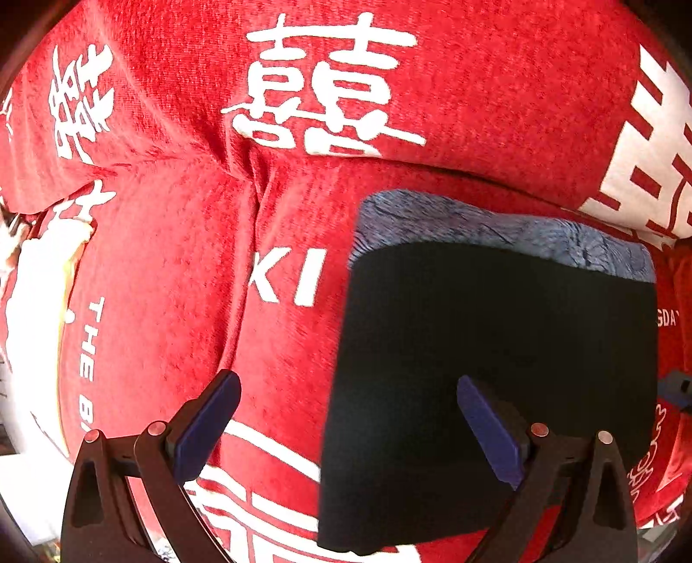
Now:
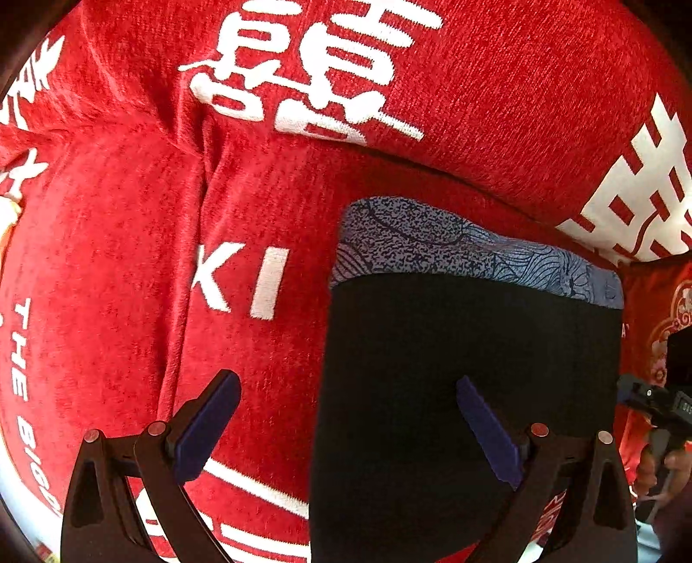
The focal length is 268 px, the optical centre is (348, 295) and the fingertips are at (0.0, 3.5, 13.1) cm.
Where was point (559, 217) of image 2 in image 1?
[578, 198]
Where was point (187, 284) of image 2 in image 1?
[244, 283]
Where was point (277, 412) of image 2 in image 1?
[314, 385]
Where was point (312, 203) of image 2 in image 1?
[345, 211]
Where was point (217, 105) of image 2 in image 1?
[257, 138]
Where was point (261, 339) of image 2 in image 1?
[303, 323]
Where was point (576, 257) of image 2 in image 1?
[589, 228]
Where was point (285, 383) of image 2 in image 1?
[321, 359]
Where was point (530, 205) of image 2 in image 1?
[544, 190]
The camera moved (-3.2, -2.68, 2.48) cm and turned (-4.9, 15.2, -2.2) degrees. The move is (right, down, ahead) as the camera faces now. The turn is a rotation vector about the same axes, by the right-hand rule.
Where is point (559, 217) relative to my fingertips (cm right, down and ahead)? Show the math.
Match in image 1: (578, 198)
Lens distortion: too large to triangulate
Estimated depth ≈ 19.3 cm
Right of the camera ≈ 20.8 cm
Down from the camera ≈ -7.7 cm
From the fingertips = (right, down, depth) − fingertips = (20.8, -7.7, 19.3) − (0.0, 3.5, 13.1) = (20.8, -11.2, 6.2) cm
Between the fingers? no
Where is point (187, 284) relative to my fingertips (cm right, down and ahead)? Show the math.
Match in image 1: (244, 283)
Lens distortion: too large to triangulate
Estimated depth ≈ 17.7 cm
Right of the camera ≈ -12.2 cm
Down from the camera ≈ -0.8 cm
From the fingertips = (right, down, depth) − fingertips = (-12.2, -0.8, 17.7) − (0.0, 3.5, 13.1) = (-12.2, -4.3, 4.6) cm
Between the fingers? no
